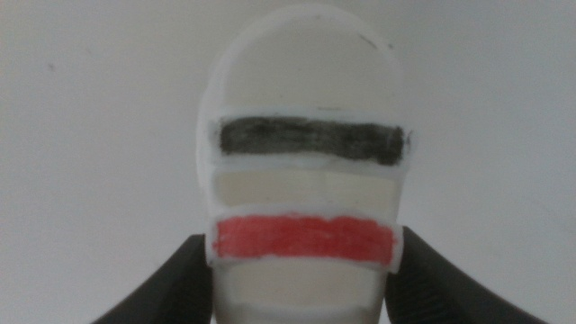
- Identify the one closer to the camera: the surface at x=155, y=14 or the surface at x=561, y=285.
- The surface at x=155, y=14
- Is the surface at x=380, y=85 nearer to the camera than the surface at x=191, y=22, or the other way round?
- The surface at x=380, y=85
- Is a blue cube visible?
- No
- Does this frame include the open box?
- No
